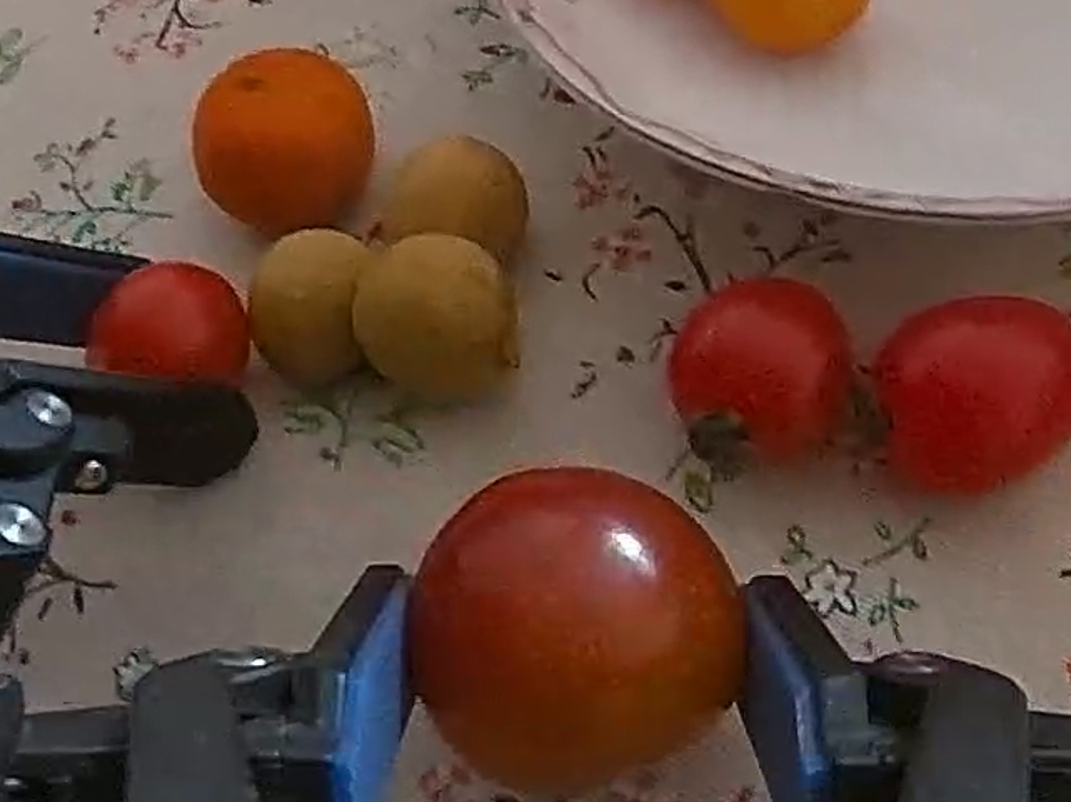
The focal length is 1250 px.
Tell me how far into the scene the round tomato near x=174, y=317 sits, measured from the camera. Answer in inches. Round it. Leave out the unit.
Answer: 8
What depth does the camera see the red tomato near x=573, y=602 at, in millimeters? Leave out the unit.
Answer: 125
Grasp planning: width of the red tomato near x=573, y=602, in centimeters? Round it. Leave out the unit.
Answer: 4
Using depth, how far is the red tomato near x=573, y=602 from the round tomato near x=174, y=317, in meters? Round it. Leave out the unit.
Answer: 0.10
